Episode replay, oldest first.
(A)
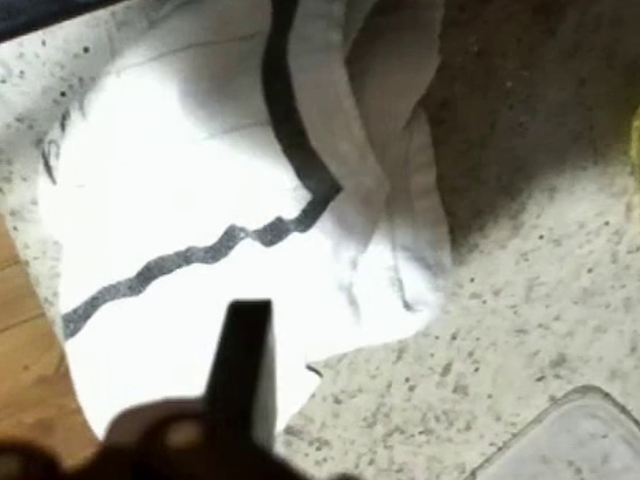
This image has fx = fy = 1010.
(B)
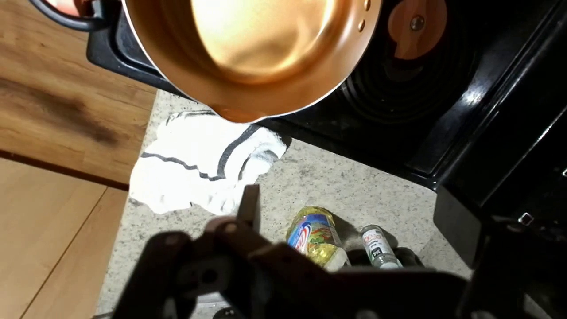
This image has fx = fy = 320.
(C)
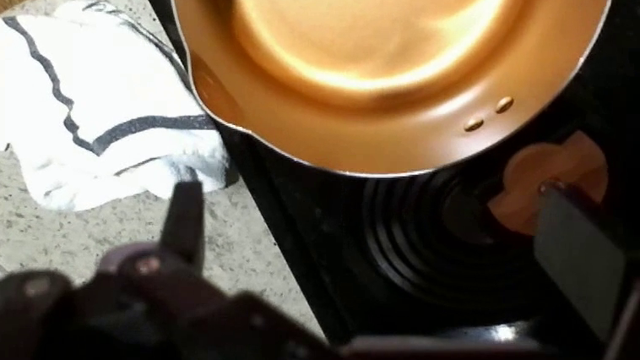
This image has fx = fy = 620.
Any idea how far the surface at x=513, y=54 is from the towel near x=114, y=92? 30.6 cm.
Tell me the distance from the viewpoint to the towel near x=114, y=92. 49.6 cm.
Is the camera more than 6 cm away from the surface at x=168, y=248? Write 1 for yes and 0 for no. 1
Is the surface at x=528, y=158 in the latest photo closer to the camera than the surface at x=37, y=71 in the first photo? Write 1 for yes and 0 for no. 1
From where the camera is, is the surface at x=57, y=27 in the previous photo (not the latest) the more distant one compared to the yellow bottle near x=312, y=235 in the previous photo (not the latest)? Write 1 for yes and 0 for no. 1
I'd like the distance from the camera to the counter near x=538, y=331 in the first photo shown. 56.8 cm.
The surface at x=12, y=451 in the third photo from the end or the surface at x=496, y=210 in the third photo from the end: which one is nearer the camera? The surface at x=12, y=451 in the third photo from the end.
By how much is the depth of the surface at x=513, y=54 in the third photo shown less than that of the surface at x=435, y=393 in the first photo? 14.0 cm.
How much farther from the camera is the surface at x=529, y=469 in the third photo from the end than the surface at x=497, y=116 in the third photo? 22.3 cm.
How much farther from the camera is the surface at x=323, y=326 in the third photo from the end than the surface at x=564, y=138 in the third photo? 14.8 cm.
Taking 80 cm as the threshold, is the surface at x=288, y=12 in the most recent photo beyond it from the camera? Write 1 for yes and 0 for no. 0
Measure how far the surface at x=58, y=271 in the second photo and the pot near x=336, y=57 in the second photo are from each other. 117.8 cm.
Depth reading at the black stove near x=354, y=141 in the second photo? 52.4 cm.
